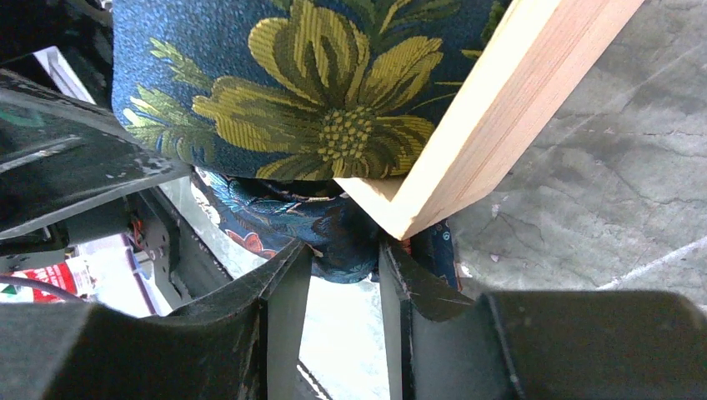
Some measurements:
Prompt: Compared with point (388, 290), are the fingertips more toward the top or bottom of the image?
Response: Top.

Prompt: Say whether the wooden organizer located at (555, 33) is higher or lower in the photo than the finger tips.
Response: Higher.

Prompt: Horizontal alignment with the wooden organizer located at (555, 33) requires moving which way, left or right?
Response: Right.

